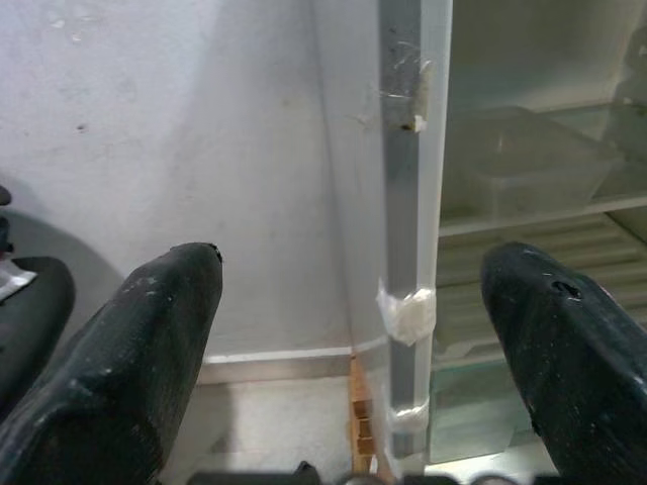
From the camera's viewpoint, is pixel <226, 353> closer in than pixel <157, 158>? Yes or no?
=> no
Is it pixel <575, 446> or pixel <360, 413> that's farther from the camera?
=> pixel <360, 413>
how far apart pixel <157, 158> and pixel <24, 173>
Report lengths in centimeters. A rough figure will do.
=> 23 cm
At what distance from the camera does pixel <338, 277> appear in centimeters? A rough figure will do.
=> 81 cm
Estimate depth: pixel <4, 127>. Report lengths in centimeters. A rough figure will do.
=> 63 cm
need distance pixel <575, 446> to pixel <226, 353>
Report lengths in centimeters. A rough figure will do.
=> 93 cm
